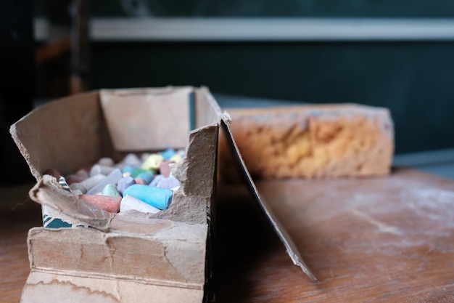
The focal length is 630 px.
### How long would a straight line from the colored chalk piece @ (x=151, y=195) to the pile of chalk @ (x=127, y=182) be (mm)?
37 mm

### Say the depth of the porous sponge texture. Measure in mm.
623 mm

### At what distance from the camera does the pile of chalk appear (mm)?
376 mm

### Camera-to-colored chalk piece @ (x=151, y=195) range (mm)?
344 mm

### How wide does the colored chalk piece @ (x=151, y=195) measure (mm)?
10 mm

